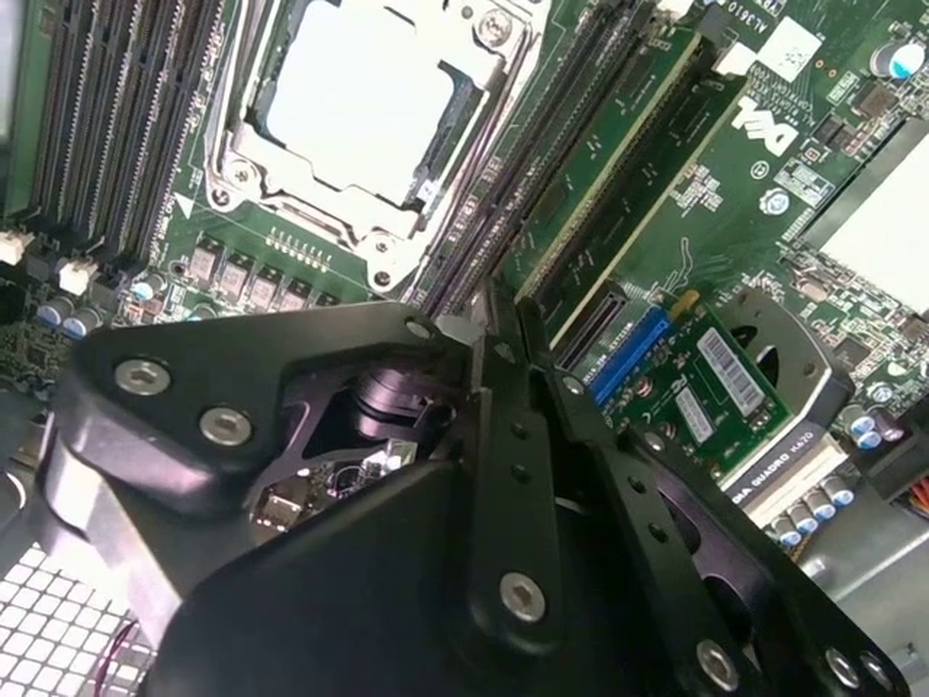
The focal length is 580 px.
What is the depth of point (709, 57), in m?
0.142
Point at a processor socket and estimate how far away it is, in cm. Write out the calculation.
Location: (369, 115)
Endpoints: (236, 35), (487, 159)
Size in pixels = √((487 − 236)² + (159 − 35)²) = 280 px
Physical size ≈ 7.6 cm
Depth = focal length × physical size ÷ size in pixels = 580 × 7.6 ÷ 280 = 15.7 cm
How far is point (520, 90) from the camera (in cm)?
15.8
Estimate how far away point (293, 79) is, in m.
0.155
